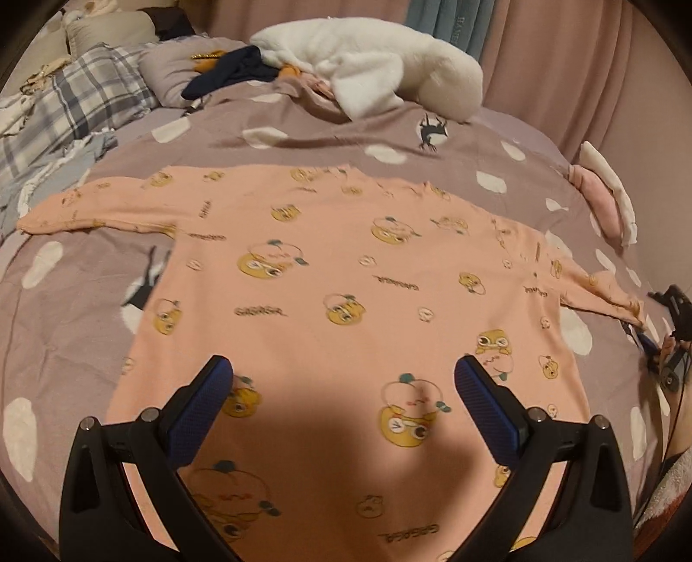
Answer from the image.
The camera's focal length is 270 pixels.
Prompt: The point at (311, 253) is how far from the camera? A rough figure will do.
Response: The point at (311, 253) has a depth from the camera of 19 cm.

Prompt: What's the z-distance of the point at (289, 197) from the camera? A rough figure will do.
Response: Looking through the camera, the point at (289, 197) is about 24 cm away.

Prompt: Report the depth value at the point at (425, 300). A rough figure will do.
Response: The camera is separated from the point at (425, 300) by 18 cm.

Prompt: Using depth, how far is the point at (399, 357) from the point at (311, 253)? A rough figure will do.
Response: The point at (399, 357) and the point at (311, 253) sit about 10 cm from each other.

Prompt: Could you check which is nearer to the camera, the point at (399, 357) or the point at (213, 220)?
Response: Between the point at (213, 220) and the point at (399, 357), the nearer to the camera turns out to be the point at (399, 357).

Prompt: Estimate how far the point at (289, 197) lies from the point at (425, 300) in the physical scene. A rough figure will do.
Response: The actual distance between the point at (425, 300) and the point at (289, 197) is close to 16 cm.

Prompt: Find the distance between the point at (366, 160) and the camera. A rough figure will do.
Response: By my estimate, the point at (366, 160) is 35 cm from the camera.

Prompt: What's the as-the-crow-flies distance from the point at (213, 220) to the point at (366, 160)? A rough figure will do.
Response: Measured point to point, the point at (213, 220) and the point at (366, 160) are 24 cm apart.

